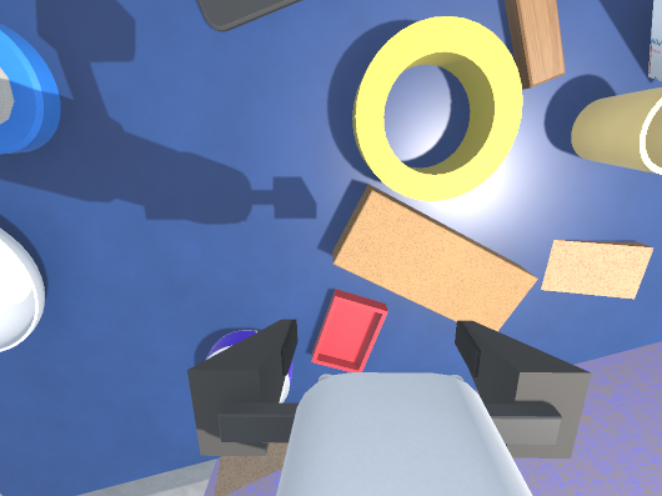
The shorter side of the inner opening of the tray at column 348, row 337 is 4 cm.
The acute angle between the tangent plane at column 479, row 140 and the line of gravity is 1°.
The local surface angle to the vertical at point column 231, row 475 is 11°.
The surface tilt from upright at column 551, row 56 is 90°.
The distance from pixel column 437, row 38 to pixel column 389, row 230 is 13 cm.
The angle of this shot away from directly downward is 18°.
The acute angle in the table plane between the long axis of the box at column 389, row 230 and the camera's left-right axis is 26°.
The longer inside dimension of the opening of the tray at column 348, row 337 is 7 cm.
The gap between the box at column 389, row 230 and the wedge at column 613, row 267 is 3 cm.
